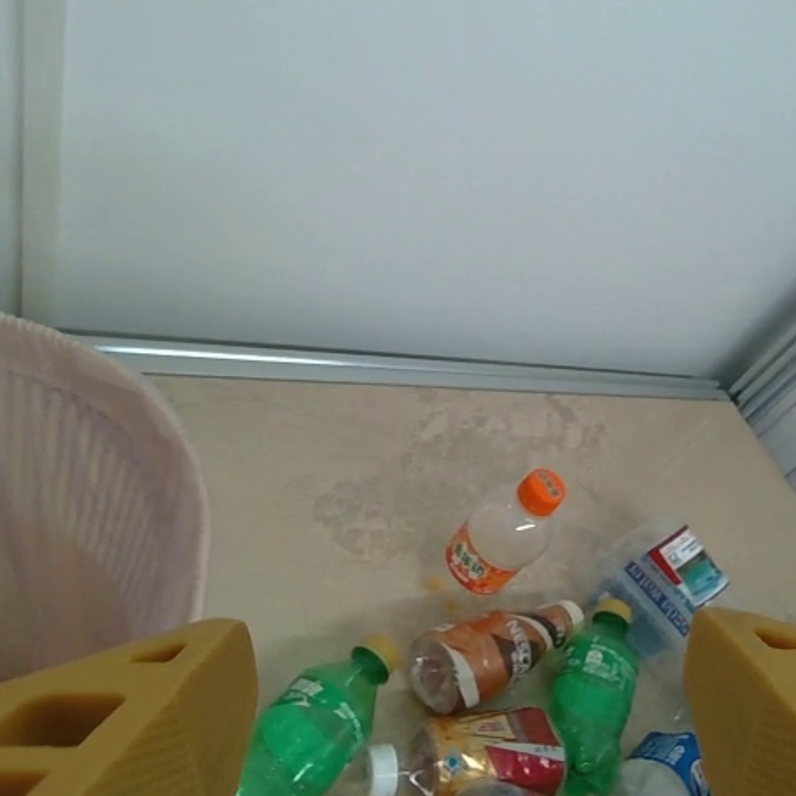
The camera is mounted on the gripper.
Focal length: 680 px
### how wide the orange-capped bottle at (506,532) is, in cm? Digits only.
5.5

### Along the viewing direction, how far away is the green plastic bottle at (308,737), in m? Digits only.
0.404

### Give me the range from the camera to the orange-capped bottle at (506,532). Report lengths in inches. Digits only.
19.6

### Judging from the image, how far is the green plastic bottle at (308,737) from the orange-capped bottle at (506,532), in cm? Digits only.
18.6

